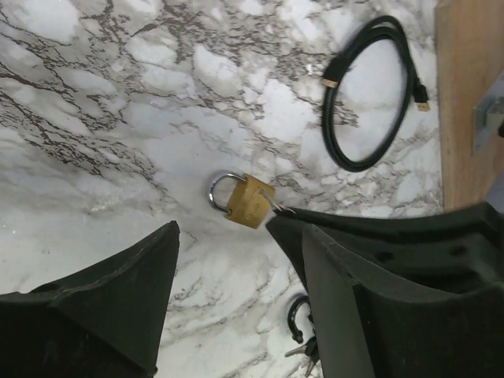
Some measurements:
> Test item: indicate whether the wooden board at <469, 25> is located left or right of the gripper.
Right
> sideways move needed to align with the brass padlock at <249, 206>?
Right 3 mm
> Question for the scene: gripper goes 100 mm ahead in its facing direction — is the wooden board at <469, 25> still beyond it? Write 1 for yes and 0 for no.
1
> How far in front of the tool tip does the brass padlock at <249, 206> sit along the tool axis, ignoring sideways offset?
About 60 mm
